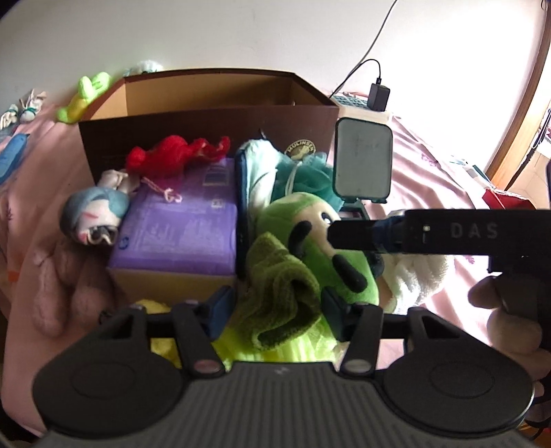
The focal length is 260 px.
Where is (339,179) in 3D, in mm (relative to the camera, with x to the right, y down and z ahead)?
(56, -50, 252)

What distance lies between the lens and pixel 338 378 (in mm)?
55

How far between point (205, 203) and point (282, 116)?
13.5 centimetres

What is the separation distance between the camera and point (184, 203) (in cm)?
20.4

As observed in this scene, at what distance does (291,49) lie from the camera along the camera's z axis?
0.608 m

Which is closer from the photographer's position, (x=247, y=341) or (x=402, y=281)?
(x=247, y=341)

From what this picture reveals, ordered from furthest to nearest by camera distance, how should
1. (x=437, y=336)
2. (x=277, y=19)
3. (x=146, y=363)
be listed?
1. (x=277, y=19)
2. (x=437, y=336)
3. (x=146, y=363)

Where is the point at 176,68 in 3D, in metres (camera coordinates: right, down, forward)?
(-0.301, -0.451, 0.571)

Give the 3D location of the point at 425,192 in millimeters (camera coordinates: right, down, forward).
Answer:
(242, -62, 387)

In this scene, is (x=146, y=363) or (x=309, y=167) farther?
(x=309, y=167)

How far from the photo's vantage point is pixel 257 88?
42.5 cm

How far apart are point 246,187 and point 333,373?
0.178 metres

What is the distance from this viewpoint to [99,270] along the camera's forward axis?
0.176 meters

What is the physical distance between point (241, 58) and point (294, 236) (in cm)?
65.7

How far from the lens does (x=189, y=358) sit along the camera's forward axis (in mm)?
61

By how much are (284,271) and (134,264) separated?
0.106 m

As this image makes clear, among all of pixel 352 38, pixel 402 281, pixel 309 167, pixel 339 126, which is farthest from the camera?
pixel 352 38

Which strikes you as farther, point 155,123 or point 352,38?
point 352,38

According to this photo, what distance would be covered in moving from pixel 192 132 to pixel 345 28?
65.9cm

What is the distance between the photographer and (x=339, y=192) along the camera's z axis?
10.02 inches

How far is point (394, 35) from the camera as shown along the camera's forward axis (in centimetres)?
59.8

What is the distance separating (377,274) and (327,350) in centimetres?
7.7

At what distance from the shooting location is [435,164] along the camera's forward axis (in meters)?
0.492
